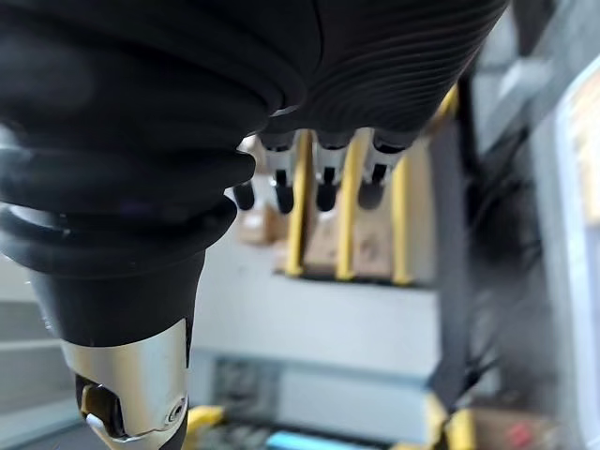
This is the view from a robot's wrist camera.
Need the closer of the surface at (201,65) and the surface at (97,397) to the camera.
surface at (201,65)
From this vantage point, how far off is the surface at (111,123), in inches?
1.9
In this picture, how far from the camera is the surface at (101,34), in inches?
1.5
